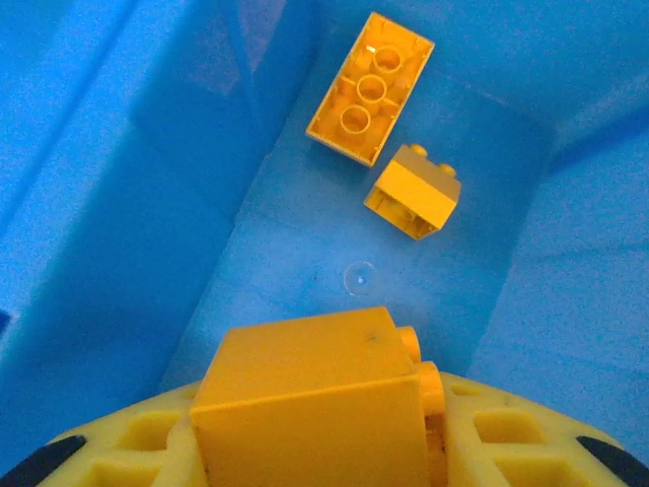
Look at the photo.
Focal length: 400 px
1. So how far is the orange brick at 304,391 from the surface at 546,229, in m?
approx. 0.152 metres
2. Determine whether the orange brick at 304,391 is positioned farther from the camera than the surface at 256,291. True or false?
false
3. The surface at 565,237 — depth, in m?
approx. 0.158 metres
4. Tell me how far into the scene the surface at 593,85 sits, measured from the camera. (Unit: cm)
approx. 16.3 centimetres
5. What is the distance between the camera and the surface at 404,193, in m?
approx. 0.160 metres
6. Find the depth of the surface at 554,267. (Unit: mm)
approx. 156 millimetres
